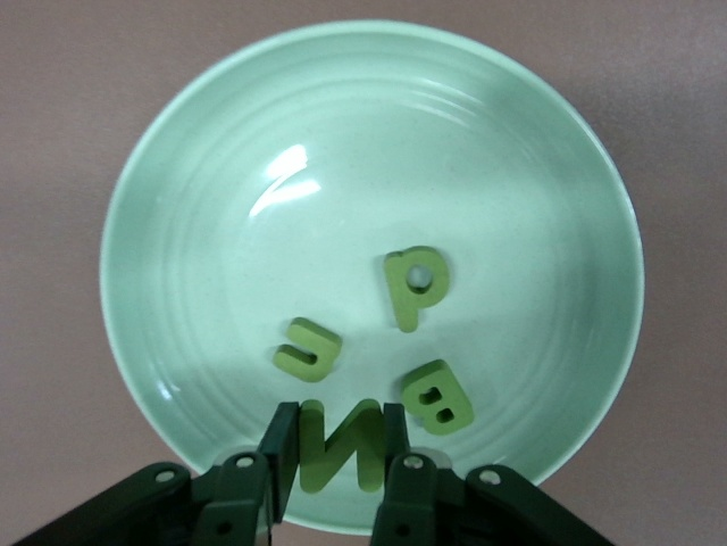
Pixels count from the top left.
Say the depth of the green bowl seen at (206, 205). Answer: Maybe 17.4 centimeters.
In this picture, how far from the camera is the spot at pixel (210, 101)? Answer: It's 14.9 centimeters away.
I want to know how far the spot at pixel (643, 41) is from the camera. Answer: It's 15.8 centimeters away.
Give the depth of the spot at pixel (694, 142) relative to the camera. Answer: The camera is 16.6 centimeters from the spot at pixel (694, 142).
